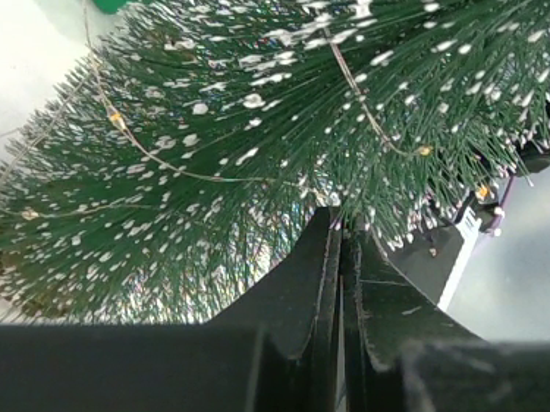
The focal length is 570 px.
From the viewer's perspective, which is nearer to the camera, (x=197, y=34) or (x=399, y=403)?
(x=399, y=403)

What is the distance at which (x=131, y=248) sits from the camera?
203mm

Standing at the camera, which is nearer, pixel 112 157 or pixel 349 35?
pixel 349 35

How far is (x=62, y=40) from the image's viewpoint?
392 mm

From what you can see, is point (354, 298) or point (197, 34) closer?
point (354, 298)

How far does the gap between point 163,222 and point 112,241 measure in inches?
1.22

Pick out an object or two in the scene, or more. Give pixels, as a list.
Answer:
- light wire (118, 119)

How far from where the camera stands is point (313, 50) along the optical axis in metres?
0.12

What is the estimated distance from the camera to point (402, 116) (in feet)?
0.39

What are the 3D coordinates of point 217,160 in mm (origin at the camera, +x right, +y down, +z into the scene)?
(-15, -13, 159)

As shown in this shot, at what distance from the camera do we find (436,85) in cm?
10.9

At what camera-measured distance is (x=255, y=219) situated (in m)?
0.17

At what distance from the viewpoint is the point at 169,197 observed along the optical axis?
0.18 metres

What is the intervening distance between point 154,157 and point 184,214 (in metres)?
0.02

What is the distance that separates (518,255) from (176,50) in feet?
2.09

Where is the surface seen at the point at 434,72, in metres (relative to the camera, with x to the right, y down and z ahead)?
(0.031, -0.026, 0.108)

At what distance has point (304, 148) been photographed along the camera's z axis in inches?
5.42
